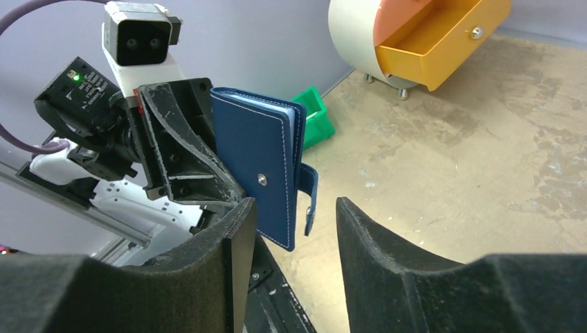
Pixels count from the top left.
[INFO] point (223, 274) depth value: 8.4 cm.
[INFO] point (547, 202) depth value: 44.3 cm.
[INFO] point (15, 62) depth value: 55.4 cm.
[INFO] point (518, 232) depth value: 44.1 cm.
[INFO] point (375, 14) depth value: 53.5 cm.
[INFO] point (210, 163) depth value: 22.7 cm.
